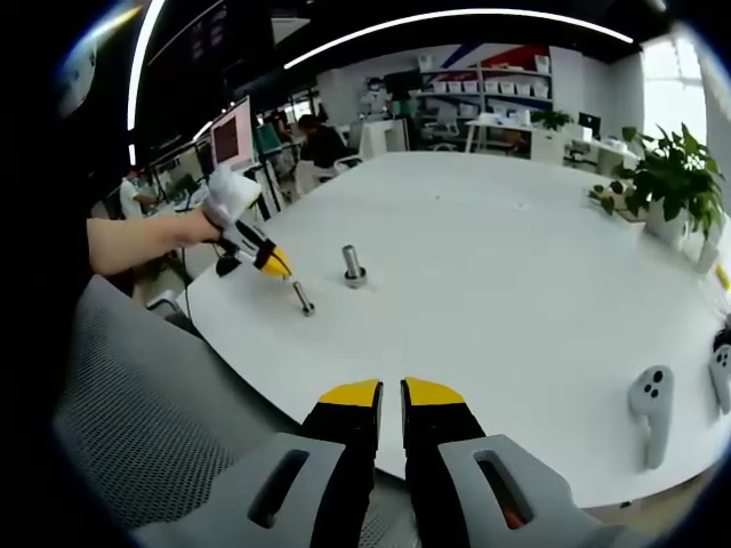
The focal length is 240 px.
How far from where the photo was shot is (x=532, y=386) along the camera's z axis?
20.9 centimetres

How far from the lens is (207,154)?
376.5cm

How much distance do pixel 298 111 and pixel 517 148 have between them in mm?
5113

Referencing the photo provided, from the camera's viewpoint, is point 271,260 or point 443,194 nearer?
point 271,260

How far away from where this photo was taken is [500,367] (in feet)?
0.79

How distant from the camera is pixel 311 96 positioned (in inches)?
182.08

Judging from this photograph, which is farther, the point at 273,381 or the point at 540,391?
the point at 273,381

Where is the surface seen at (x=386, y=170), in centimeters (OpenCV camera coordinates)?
(0.8, -40.7, 90.4)

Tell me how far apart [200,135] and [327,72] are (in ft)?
11.10

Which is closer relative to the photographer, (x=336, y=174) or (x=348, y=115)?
(x=336, y=174)

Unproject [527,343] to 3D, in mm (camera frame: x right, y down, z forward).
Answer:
(177, 88, 254)

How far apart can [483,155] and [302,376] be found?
3.669 ft

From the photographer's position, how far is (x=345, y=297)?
373mm

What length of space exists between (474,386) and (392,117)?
485.0 centimetres

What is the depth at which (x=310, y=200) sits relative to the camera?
2.544 ft

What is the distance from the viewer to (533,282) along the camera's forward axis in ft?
1.08

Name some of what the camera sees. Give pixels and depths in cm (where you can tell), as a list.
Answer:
- grey mesh chair [137, 400]
- stud [353, 264]: 36.7 cm
- thin bolt [304, 299]: 34.2 cm

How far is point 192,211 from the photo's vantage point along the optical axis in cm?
27.5
